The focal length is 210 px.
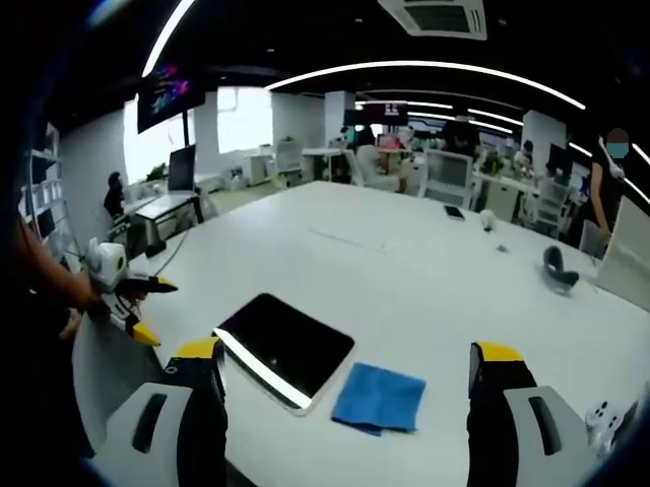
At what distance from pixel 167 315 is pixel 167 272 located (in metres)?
0.203

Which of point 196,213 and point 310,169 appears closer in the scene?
point 196,213

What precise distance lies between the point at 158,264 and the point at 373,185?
206.9cm

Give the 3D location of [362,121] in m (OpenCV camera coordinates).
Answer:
(0.438, -2.411, 3.533)

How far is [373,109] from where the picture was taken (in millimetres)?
2538

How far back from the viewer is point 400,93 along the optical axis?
16.845ft

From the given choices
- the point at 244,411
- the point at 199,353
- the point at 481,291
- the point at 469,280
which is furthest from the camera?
the point at 469,280

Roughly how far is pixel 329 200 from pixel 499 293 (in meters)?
0.807

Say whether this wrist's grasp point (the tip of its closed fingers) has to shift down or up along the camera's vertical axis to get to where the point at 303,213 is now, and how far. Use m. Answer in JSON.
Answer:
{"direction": "up", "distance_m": 0.198}

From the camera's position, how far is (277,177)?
3.677 metres

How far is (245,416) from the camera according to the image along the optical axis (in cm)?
20.8

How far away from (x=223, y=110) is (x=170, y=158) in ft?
14.596

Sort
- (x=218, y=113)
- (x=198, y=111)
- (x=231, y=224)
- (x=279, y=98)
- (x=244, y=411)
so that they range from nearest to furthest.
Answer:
(x=244, y=411)
(x=231, y=224)
(x=198, y=111)
(x=218, y=113)
(x=279, y=98)

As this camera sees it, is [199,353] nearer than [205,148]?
Yes

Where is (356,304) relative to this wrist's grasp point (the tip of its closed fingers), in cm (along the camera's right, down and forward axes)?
(2.5, 5.6, 28.6)

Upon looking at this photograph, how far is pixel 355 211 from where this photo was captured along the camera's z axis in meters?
0.871

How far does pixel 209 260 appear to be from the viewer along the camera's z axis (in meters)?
0.552

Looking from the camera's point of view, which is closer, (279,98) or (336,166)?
(336,166)

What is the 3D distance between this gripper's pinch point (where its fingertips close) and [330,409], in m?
0.195

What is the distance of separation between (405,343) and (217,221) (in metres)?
0.843

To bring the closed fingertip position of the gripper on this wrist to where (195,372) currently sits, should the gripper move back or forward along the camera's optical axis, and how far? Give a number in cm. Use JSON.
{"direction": "back", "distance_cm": 6.3}

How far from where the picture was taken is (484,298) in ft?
1.327

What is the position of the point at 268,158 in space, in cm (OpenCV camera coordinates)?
(-150.0, -192.3, 413.2)

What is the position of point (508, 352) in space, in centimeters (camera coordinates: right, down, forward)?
(8.4, 5.2, 7.2)

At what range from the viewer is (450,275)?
488 mm

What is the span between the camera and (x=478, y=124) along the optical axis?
4.666m

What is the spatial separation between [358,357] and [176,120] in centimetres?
530.4
